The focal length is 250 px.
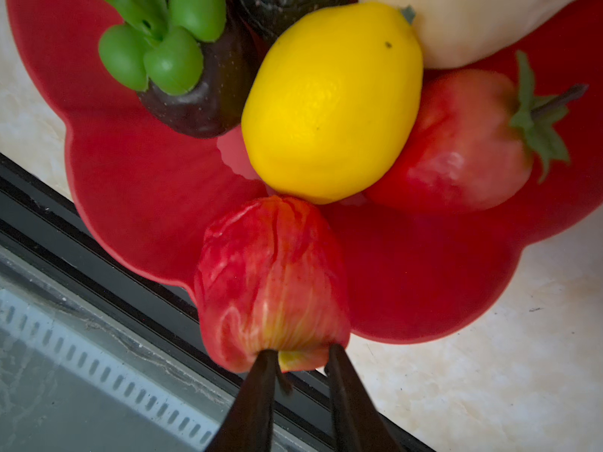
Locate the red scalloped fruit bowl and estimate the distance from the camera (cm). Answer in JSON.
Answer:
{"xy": [125, 188], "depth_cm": 13.3}

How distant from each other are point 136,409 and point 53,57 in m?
0.251

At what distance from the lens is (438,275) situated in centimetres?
13.5

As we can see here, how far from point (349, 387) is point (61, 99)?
6.24 inches

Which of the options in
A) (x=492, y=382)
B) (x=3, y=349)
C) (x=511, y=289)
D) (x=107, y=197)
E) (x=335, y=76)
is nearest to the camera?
(x=335, y=76)

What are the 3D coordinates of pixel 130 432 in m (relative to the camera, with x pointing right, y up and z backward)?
(-0.155, -0.174, -0.235)

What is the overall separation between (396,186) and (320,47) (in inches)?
2.48

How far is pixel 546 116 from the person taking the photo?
0.309 ft

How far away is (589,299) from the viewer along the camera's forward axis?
169mm

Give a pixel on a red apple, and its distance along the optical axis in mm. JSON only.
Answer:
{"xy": [270, 281], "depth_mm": 81}

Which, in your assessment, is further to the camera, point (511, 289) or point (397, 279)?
point (511, 289)

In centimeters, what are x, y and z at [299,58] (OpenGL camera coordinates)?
(-0.1, 5.4, -8.6)

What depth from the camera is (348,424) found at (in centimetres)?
6.3

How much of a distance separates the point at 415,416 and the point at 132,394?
9.32 inches

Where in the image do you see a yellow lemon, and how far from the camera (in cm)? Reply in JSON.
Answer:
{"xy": [332, 101], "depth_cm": 8.4}

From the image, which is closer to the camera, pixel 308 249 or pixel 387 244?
pixel 308 249

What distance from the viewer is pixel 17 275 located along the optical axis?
0.197 metres

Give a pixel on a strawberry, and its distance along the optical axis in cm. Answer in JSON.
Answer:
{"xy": [458, 144], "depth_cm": 9.5}

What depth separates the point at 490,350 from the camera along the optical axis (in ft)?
0.608

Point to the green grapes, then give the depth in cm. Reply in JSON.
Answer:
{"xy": [184, 79], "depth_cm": 9.3}

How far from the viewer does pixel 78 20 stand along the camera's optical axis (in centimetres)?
11.2

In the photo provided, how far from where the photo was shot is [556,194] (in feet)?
0.357
